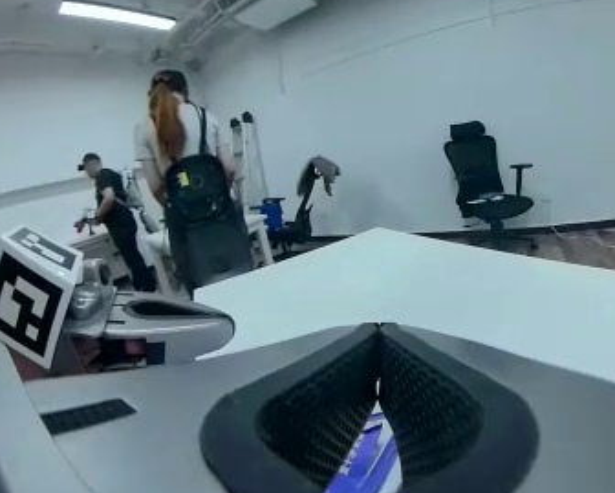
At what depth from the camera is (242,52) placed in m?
3.210

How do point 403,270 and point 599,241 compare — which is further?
point 599,241

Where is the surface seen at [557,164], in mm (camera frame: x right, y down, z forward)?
(2080, -616, 1639)

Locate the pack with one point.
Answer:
(357, 488)

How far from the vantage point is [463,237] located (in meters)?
2.303

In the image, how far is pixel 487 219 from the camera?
1749 millimetres

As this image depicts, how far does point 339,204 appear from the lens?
10.205 feet

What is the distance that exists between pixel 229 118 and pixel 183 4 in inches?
63.24

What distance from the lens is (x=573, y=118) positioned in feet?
4.609

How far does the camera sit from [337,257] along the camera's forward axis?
2.508ft

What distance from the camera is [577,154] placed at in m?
1.501

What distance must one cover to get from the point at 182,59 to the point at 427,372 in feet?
15.227

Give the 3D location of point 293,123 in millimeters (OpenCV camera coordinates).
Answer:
(-209, -1423, 3092)

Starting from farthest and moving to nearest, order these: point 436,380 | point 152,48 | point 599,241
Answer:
point 152,48 > point 599,241 > point 436,380

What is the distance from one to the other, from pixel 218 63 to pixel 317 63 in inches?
72.11

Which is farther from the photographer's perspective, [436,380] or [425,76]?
[425,76]

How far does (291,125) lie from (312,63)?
766 millimetres

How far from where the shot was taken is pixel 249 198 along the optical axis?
11.875 ft
